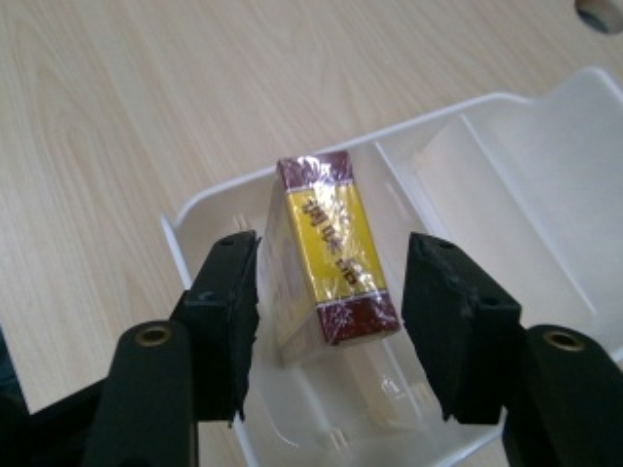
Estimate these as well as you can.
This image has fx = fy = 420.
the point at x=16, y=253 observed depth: 22.4 cm
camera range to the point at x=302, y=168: 13.5 cm
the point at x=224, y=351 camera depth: 7.3 cm
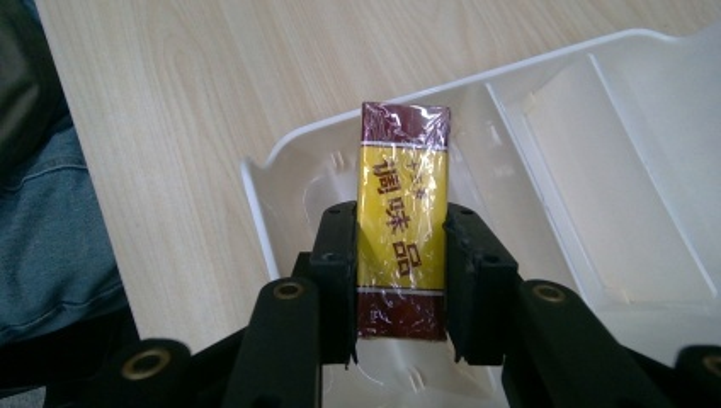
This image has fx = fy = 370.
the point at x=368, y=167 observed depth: 9.6 cm
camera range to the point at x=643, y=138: 22.7 cm
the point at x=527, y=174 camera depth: 21.1 cm
